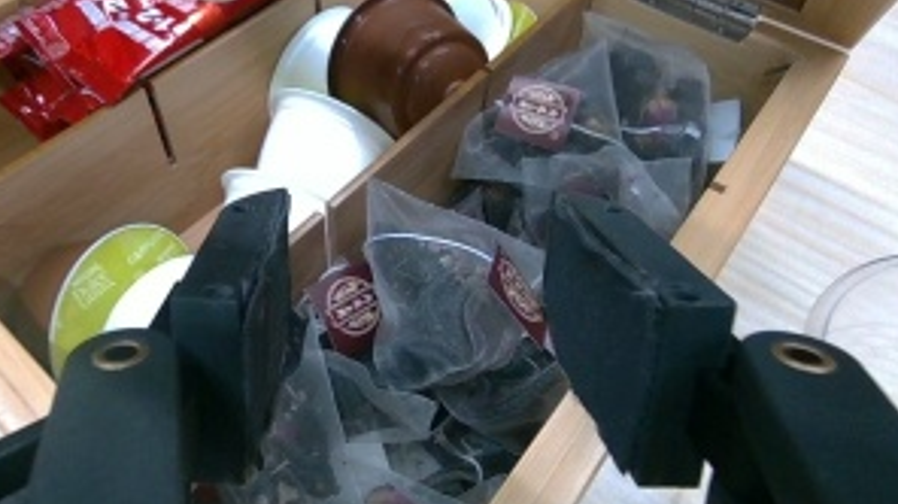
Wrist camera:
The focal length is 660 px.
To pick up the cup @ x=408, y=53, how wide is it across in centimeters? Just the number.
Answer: 4.2
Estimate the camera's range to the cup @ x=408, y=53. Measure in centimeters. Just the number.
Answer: 19.5
